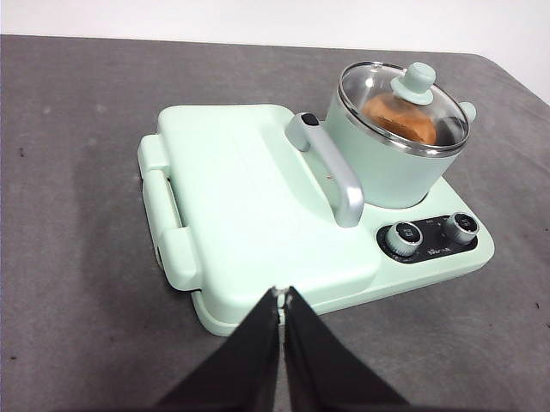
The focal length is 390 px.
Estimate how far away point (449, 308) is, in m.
0.446
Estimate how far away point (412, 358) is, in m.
0.392
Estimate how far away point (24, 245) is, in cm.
37.2
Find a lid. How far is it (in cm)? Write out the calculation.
Position in the image: (396, 100)
Edges: (340, 81), (468, 126)
Size in pixels = √((468 − 340)² + (126 − 81)²) = 136 px
Physical size ≈ 15.1 cm
Depth = focal length × physical size / size in pixels = 390 × 15.1 / 136 = 43.3 cm
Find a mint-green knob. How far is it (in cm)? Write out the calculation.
Position in the image: (411, 86)
Edges: (408, 100), (421, 63)
Size in pixels = √((421 − 408)² + (100 − 63)²) = 39 px
Physical size ≈ 4.3 cm
Depth = focal length × physical size / size in pixels = 390 × 4.3 / 39 = 43.0 cm
